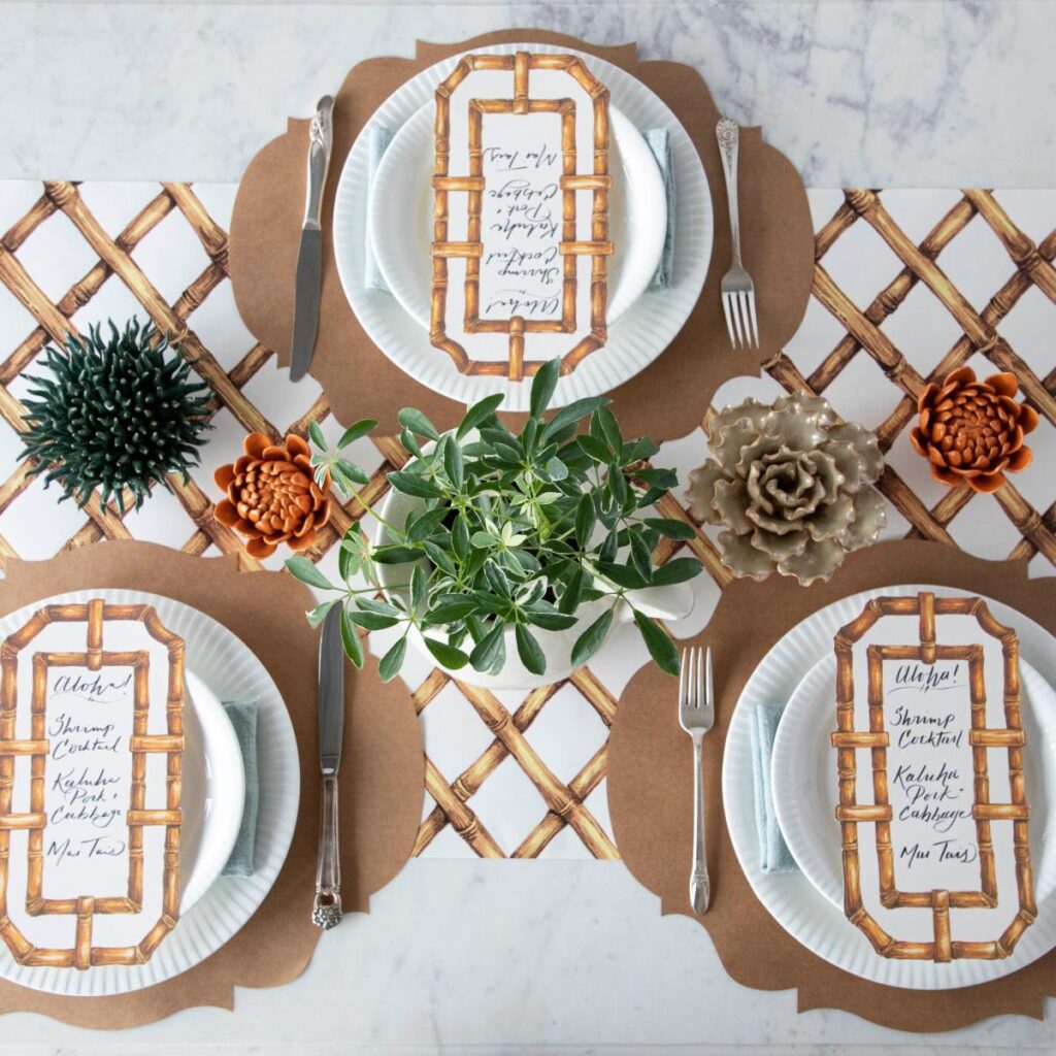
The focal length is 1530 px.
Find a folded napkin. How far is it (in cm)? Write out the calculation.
Location: (653, 143)
Edges: (367, 205), (673, 205)
Span in pixels = 673 − 367 = 306 px
Actual span ≈ 22.2 cm
Depth = focal length × actual span / span in pixels = 1530 × 22.2 / 306 = 111.0 cm
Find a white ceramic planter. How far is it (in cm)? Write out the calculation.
Location: (547, 639)
Edges: (383, 585), (684, 617)
Span in pixels = √((684 − 383)² + (617 − 585)²) = 303 px
Actual span ≈ 20.1 cm
Depth = focal length × actual span / span in pixels = 1530 × 20.1 / 303 = 101.5 cm
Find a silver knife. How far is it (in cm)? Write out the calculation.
Location: (331, 770)
Edges: (327, 928), (334, 605)
Span in pixels = √((334 − 327)² + (928 − 605)²) = 323 px
Actual span ≈ 23.3 cm
Depth = focal length × actual span / span in pixels = 1530 × 23.3 / 323 = 110.4 cm
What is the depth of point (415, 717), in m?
1.121
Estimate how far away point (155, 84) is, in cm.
116.0
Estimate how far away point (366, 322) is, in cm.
111.3
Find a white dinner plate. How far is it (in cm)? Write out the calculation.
Location: (624, 332)
Edges: (339, 265), (710, 239)
Span in pixels = √((710 − 339)² + (265 − 239)²) = 372 px
Actual span ≈ 27.1 cm
Depth = focal length × actual span / span in pixels = 1530 × 27.1 / 372 = 111.5 cm
